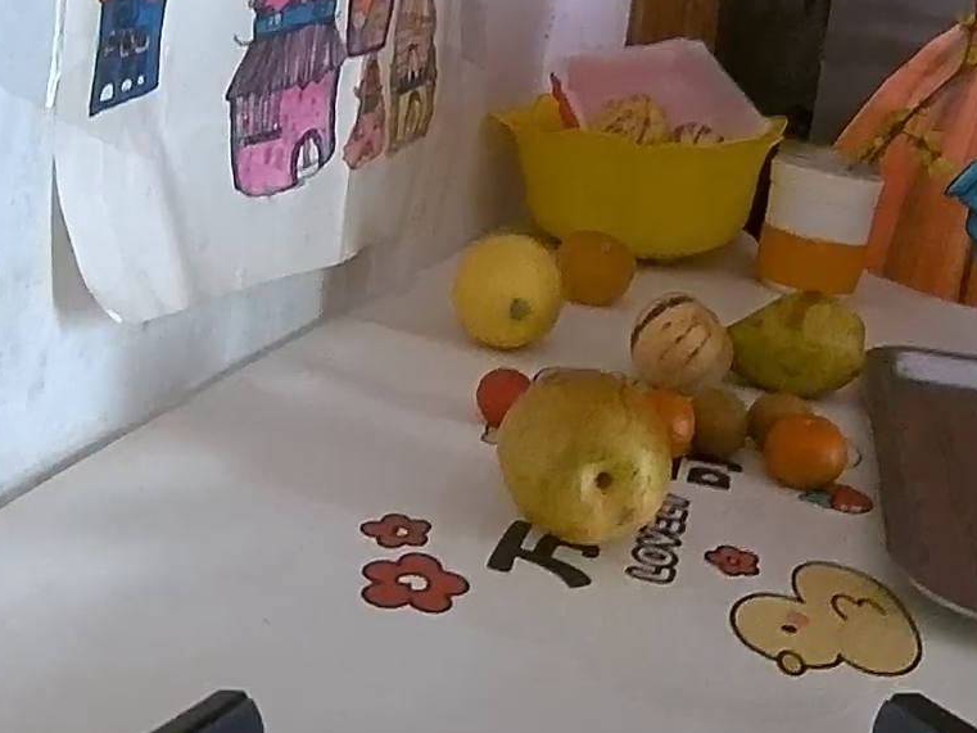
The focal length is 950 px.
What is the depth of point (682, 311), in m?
0.423
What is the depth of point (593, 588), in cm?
28.0
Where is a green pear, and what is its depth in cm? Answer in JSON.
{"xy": [805, 347], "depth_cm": 43.9}
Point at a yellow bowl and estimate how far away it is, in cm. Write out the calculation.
Location: (677, 202)
Edges: (521, 169), (755, 194)
Size in the image = √((755 − 521)² + (194 − 169)²) = 235 px
True size ≈ 16.6 cm
Distance = focal length × true size / size in the image = 950 × 16.6 / 235 = 67.1 cm
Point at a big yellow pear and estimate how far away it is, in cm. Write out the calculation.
Location: (584, 451)
Edges: (568, 373), (602, 543)
Size in the image = √((602 − 568)² + (543 − 373)²) = 173 px
True size ≈ 5.2 cm
Distance = focal length × true size / size in the image = 950 × 5.2 / 173 = 28.6 cm
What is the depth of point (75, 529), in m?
0.259
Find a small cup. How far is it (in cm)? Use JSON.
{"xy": [819, 207], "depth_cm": 62.5}
